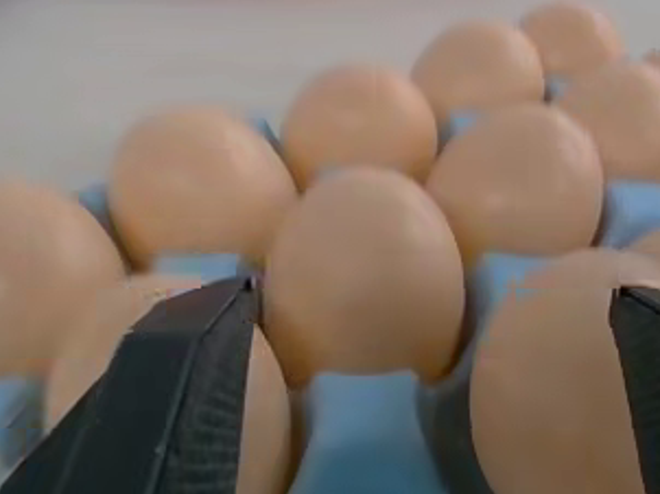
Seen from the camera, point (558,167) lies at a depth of 16.8 cm.
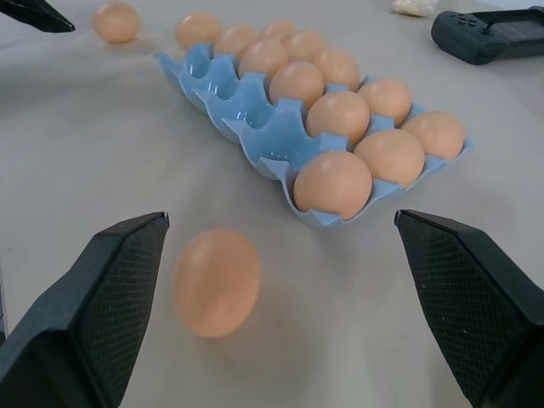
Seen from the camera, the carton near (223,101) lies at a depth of 25.2 cm.
